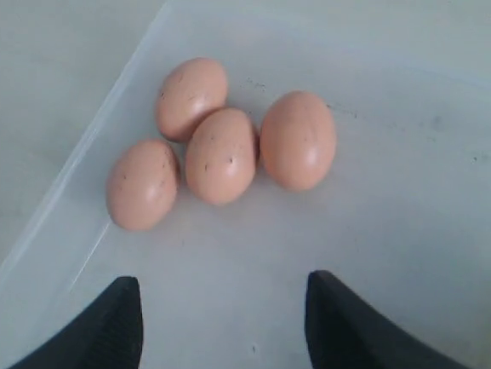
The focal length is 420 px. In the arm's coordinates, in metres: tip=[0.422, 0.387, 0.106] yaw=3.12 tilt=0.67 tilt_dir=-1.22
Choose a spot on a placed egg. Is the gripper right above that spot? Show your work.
Placed egg: pixel (195, 89)
Where the gripper would land: (274, 305)
Offset right in the image ≈ -0.040 m
Offset up in the image ≈ 0.121 m
Image right, in the arm's axes = (cos(yaw), sin(yaw)) = (cos(3.12), sin(3.12)) = (-1.000, 0.022)
Image up, in the arm's axes = (-sin(yaw), cos(yaw)) = (-0.022, -1.000)
Move = offset right × image right + offset up × image up = -0.040 × (-1.000, 0.022) + 0.121 × (-0.022, -1.000) = (0.037, -0.122) m
New position = tip + move = (0.422, 0.387) + (0.037, -0.122) = (0.459, 0.265) m
Length of the move = √(0.037² + (-0.122)²) = 0.127 m
Lined up (within 0.02 m)? 0.127 ≥ 0.02, so no
